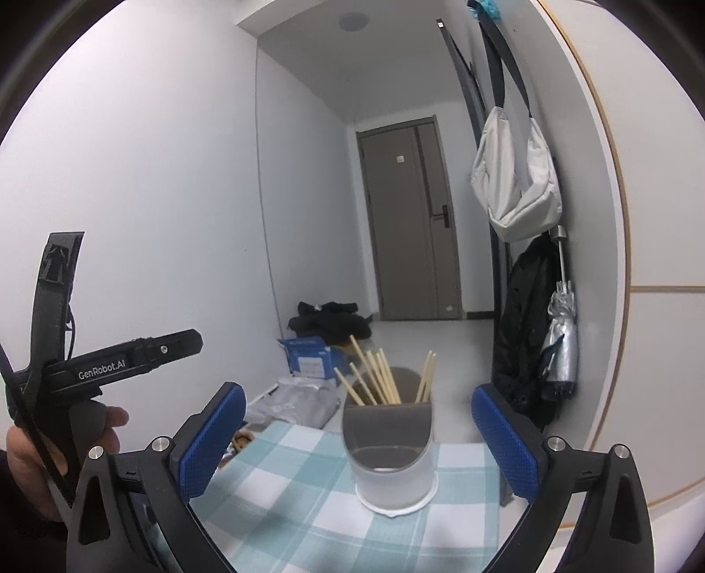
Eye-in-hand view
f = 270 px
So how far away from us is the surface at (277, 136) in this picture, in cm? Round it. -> approximately 149 cm
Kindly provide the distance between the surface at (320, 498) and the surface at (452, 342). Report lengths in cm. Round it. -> approximately 183 cm
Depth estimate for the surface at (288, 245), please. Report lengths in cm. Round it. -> approximately 163 cm
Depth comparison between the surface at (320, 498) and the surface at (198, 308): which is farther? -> the surface at (198, 308)
